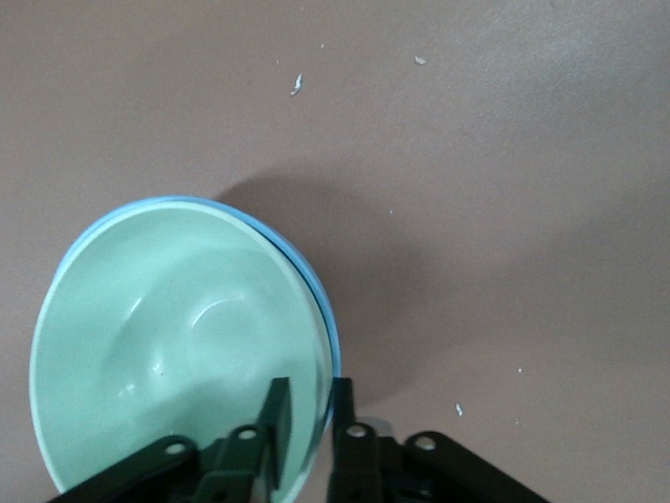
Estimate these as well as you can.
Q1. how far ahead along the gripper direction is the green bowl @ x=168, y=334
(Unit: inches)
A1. approximately 1.7 in

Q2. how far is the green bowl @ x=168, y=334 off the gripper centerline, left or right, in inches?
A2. 2.9 in left

